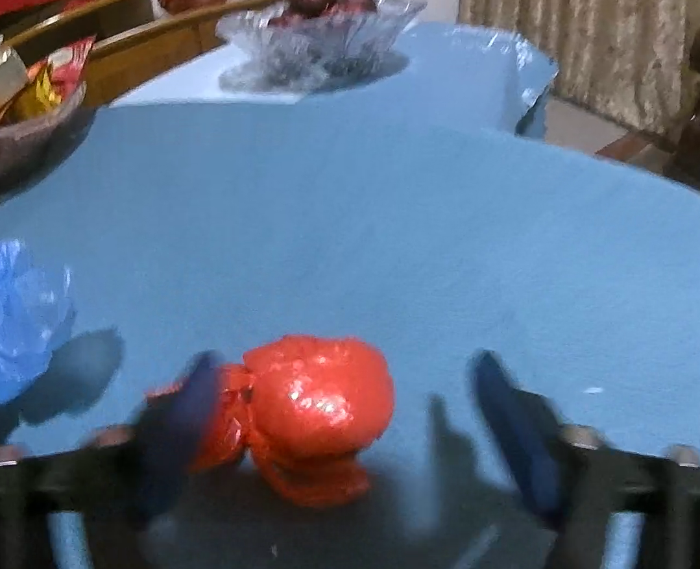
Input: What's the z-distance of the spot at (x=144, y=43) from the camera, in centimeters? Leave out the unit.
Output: 84.7
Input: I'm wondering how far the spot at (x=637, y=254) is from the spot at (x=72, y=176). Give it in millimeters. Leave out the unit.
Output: 494
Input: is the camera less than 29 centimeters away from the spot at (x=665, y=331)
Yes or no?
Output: yes
